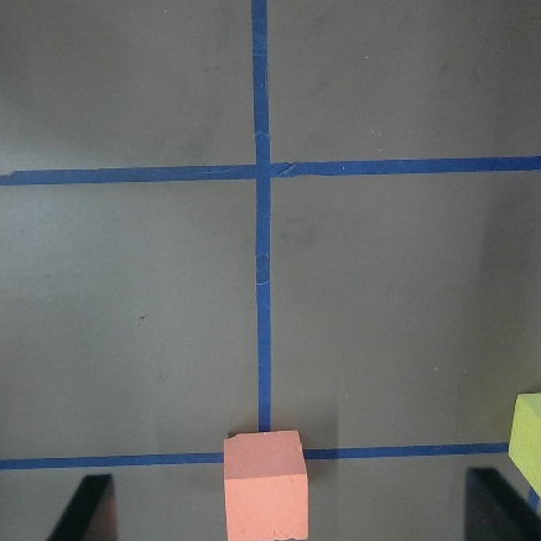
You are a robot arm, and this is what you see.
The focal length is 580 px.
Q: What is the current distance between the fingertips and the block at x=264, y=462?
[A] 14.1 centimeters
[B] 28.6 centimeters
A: [B]
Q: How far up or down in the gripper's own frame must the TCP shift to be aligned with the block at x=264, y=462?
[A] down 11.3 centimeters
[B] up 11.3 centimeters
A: [A]
